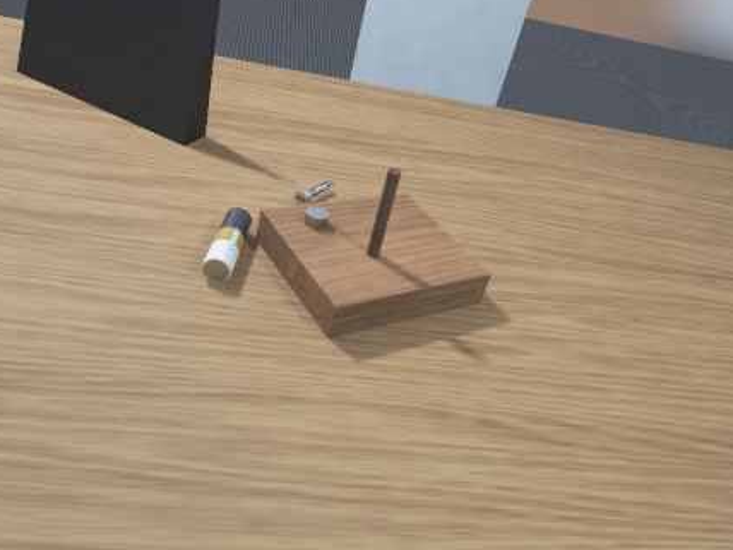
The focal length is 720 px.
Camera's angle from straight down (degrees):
55
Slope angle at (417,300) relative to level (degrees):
90
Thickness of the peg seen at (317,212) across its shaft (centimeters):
1.3
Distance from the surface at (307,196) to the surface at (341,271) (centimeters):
9.0
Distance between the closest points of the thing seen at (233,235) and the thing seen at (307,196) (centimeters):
4.5
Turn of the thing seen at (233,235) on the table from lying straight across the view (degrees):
86
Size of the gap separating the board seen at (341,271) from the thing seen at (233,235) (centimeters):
0.4
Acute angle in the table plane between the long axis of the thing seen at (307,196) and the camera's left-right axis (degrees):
55
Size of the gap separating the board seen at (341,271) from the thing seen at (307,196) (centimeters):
2.3
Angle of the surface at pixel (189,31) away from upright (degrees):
13
